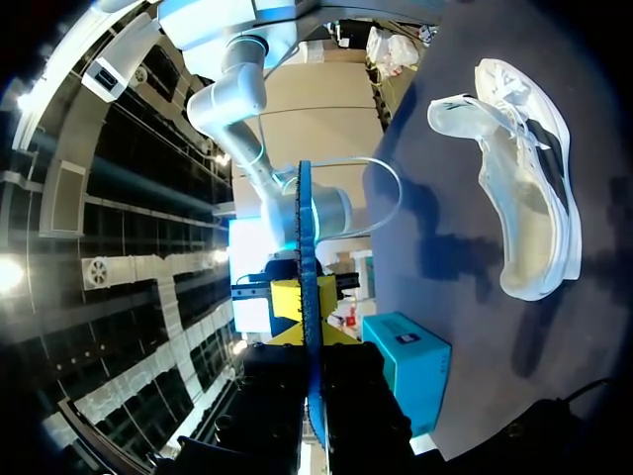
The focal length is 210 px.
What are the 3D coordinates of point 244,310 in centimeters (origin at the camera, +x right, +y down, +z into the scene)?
(-61.0, 59.1, 169.0)

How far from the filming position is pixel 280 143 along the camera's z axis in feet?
7.141

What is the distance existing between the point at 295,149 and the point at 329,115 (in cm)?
63.5

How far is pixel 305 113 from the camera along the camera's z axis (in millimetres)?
2173

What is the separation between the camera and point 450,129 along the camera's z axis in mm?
141

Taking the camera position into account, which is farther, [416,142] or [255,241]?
[255,241]

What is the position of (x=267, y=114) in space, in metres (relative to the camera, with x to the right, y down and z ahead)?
(-0.573, -1.554, 2.153)

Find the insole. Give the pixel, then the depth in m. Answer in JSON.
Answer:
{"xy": [305, 257], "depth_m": 0.087}

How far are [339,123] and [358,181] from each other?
77.1cm

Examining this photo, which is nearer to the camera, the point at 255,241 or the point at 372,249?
the point at 372,249

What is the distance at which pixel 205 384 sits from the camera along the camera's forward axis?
15.268ft

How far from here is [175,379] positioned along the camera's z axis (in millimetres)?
3606

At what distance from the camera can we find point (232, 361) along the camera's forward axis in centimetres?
657.4

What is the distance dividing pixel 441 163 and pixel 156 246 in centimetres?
523.1

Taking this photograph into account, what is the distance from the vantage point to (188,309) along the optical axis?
15.309ft

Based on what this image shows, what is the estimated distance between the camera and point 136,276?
10.473ft

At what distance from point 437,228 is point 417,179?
5.75 inches

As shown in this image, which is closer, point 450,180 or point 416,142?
point 450,180
